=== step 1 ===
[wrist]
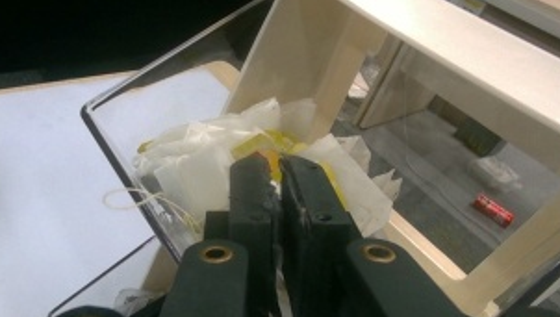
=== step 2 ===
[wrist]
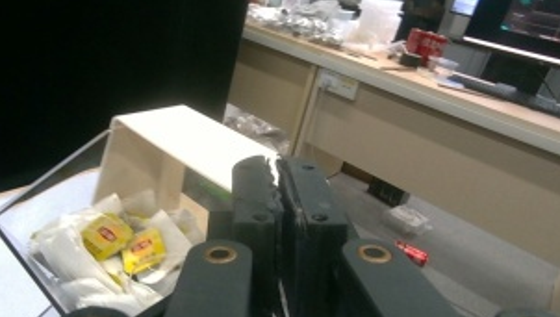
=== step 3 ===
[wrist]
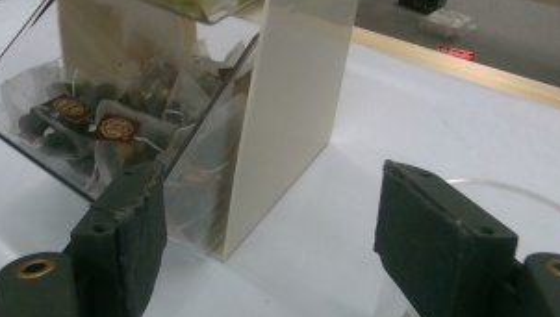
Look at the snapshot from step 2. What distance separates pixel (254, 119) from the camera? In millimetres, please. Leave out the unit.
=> 2143
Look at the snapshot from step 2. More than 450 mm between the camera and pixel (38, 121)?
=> yes
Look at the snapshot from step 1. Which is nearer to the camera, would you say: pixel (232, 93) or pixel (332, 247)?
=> pixel (332, 247)
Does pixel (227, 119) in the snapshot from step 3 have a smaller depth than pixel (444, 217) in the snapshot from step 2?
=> yes
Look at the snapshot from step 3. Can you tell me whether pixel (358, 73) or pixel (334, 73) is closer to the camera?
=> pixel (334, 73)
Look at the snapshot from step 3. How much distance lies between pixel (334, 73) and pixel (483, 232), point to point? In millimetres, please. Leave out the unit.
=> 180
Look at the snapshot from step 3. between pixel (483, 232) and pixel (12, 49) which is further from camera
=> pixel (12, 49)
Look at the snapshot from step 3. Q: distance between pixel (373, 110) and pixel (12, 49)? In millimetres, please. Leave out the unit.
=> 251
